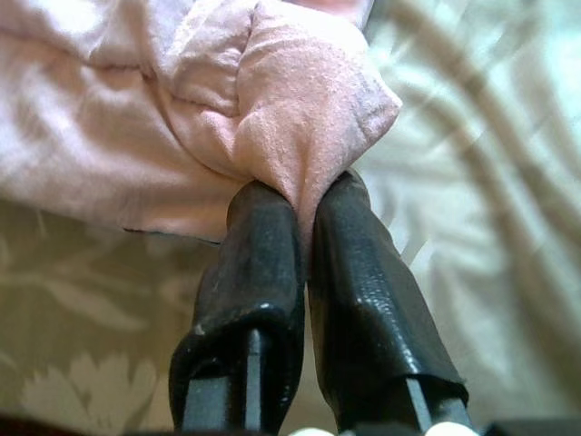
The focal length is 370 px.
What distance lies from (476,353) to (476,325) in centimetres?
1.0

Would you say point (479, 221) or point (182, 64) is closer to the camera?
point (182, 64)

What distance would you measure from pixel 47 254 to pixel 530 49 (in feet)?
0.77

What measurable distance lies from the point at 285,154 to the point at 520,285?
0.11 metres

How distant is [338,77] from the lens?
0.09m

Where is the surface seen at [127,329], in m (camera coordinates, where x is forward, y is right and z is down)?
(0.164, -0.072, 0.052)

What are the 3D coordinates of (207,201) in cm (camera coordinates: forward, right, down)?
(11.3, -2.5, -0.4)

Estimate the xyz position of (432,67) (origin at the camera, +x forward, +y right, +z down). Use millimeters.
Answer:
(158, 64, -64)

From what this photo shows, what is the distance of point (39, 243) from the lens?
0.522 feet

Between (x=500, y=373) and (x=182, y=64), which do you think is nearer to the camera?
(x=182, y=64)

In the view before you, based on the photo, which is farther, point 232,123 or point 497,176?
point 497,176

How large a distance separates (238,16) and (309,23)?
0.88 inches

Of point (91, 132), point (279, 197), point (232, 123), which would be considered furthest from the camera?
point (91, 132)

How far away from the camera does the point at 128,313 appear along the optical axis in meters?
0.16

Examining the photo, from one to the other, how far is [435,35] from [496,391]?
0.488ft

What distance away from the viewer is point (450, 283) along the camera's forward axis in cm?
14.2

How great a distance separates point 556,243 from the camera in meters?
0.13

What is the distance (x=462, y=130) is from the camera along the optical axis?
153mm

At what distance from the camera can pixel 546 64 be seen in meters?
0.16

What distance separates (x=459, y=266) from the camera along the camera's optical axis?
14.3cm

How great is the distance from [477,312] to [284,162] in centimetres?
10.7

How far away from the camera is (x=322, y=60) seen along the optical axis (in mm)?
90

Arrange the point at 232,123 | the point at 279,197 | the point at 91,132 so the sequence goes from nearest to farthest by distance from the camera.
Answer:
the point at 279,197 → the point at 232,123 → the point at 91,132
